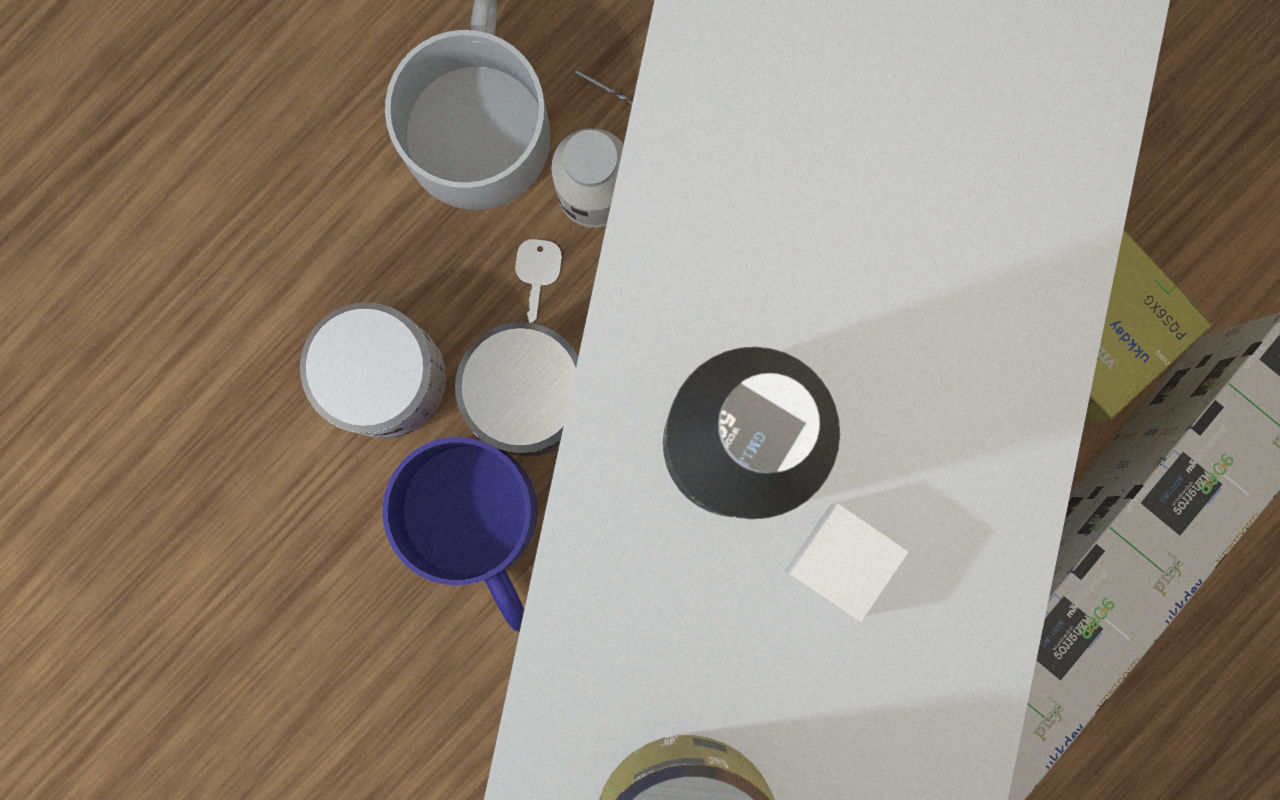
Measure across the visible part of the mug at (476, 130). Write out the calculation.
Real span ~ 11.2 cm
Endpoints: (427, 39), (513, 199)
Apparent span = sqrt((513 - 427)**2 + (199 - 39)**2) = 182 px
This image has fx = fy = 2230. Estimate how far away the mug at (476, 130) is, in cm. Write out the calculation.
Distance = focal length * real span / apparent span = 2230 * 11.2 / 182 = 137.2 cm
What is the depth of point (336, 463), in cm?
136.7
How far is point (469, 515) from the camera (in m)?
1.36
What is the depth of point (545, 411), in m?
1.26
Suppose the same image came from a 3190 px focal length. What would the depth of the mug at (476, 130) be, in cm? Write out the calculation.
Distance = focal length * real span / apparent span = 3190 * 11.2 / 182 = 196.3 cm
